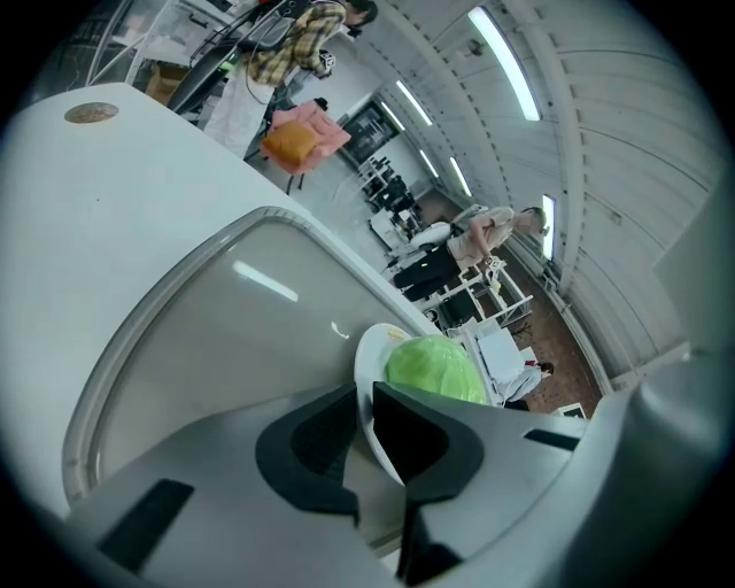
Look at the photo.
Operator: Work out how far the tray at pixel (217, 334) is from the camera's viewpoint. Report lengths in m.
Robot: 0.069 m.
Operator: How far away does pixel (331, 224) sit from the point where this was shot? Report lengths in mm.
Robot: 2116 mm.
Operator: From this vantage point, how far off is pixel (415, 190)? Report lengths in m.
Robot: 5.386 m.
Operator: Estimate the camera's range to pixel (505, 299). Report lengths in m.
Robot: 3.195 m.
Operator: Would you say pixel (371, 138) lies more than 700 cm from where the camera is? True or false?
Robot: False.
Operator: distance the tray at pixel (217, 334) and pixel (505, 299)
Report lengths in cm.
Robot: 442.1 cm.
